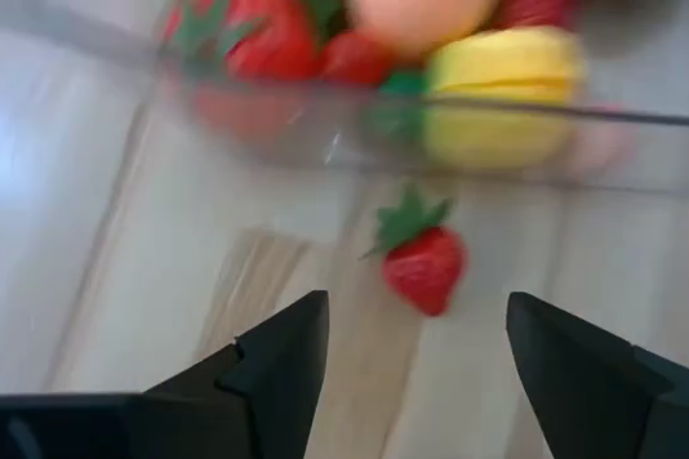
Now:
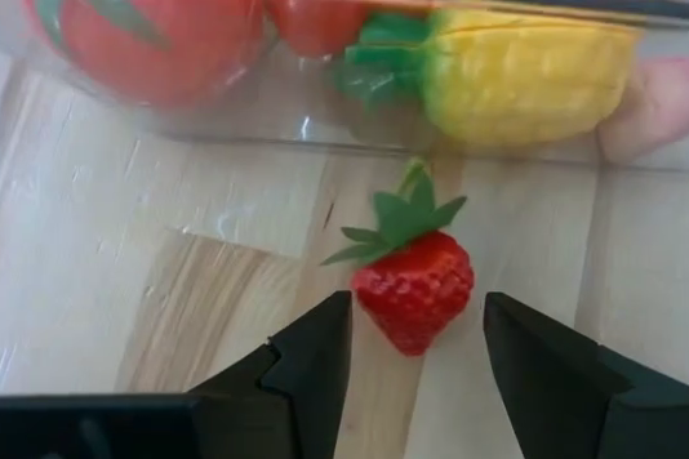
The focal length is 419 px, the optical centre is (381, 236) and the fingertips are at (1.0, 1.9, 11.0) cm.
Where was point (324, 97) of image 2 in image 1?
[355, 133]
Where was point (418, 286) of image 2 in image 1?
[424, 263]
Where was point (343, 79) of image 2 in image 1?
[369, 122]
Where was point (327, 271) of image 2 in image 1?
[355, 256]
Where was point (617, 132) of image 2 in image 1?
[569, 160]
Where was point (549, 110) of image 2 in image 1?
[510, 146]
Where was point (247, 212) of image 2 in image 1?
[296, 213]
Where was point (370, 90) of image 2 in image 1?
[387, 130]
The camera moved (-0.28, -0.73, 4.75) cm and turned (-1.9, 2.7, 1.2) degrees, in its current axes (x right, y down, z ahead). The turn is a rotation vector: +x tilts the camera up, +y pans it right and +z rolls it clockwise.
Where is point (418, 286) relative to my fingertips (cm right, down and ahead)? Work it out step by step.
Same point in image 1: (424, 263)
Lens distortion: small
Corrected for the turn = (424, 263) rotated by (1.9, -2.7, -1.2) degrees = (404, 248)
Disparity in y = 248 - 286 = -38 px
Pixels from centre = 248 - 236 = 12 px
Depth = (focal length * move down - pixels from centre * move ahead) / disparity = (419 * (-0.73) - 12 * 4.75) / (-38) = (-305.87 - 57) / (-38) = -362.87 / (-38) = 9.5 cm
Right of the camera = (x - centre x) * depth / focal length = (418 - 381) * 9.5 / 419 = 0.8 cm
Down from the camera = (y - centre y) * depth / focal length = (286 - 236) * 9.5 / 419 = 1.1 cm
From the fingertips = (right, down, depth) - fingertips = (0.8, 1.1, 9.5) - (1.0, 1.9, 11.0) = (-0.2, -0.8, -1.5) cm
Between the fingers? maybe
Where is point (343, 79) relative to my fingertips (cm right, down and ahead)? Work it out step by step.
Same point in image 1: (369, 122)
Lens distortion: small
Corrected for the turn = (369, 122) rotated by (1.9, -2.7, -1.2) degrees = (346, 107)
Disparity in y = 107 - 79 = 28 px
Pixels from centre = 107 - 236 = -129 px
Depth = (focal length * move down - pixels from centre * move ahead) / disparity = (419 * (-0.73) - (-129) * 4.75) / 28 = (-305.87 - (-612.75)) / 28 = 306.88 / 28 = 11.0 cm
Right of the camera = (x - centre x) * depth / focal length = (343 - 381) * 11.0 / 419 = -1.0 cm
Down from the camera = (y - centre y) * depth / focal length = (79 - 236) * 11.0 / 419 = -4.1 cm
From the fingertips = (right, down, depth) - fingertips = (-1.0, -4.1, 11.0) - (1.0, 1.9, 11.0) = (-2.0, -6.0, 0.0) cm
Between the fingers? no
